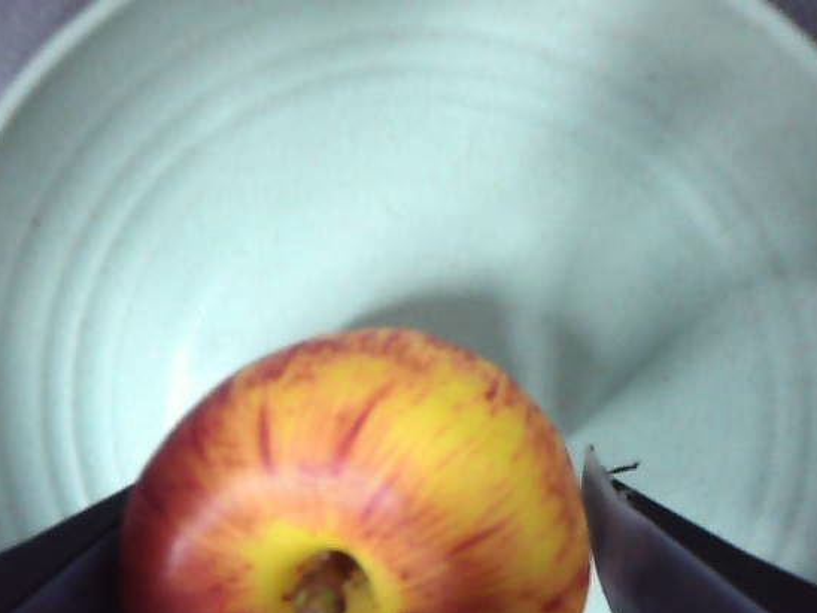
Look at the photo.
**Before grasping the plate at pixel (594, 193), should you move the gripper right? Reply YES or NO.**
YES

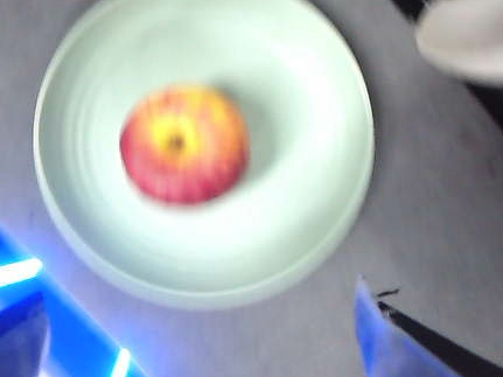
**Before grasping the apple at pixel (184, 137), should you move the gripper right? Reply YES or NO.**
NO

